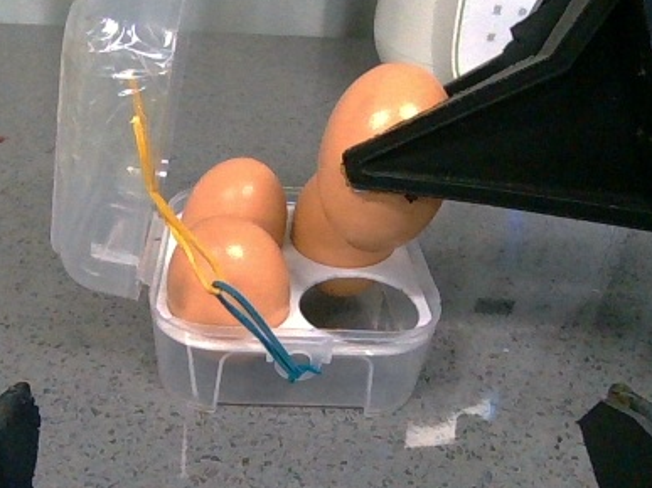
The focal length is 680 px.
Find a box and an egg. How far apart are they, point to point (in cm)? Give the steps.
Box: pixel (366, 340), depth ≈ 21.8 cm
Egg: pixel (240, 189), depth ≈ 25.3 cm
Gap across the image ≈ 6.7 cm
Depth gap = 25.3 - 21.8 = 3.5 cm
Distance = √(gap across the image² + depth gap²) = √(6.7² + 3.5²) = 7.6 cm
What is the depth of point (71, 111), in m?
0.18
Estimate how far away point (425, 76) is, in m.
0.20
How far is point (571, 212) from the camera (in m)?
0.17
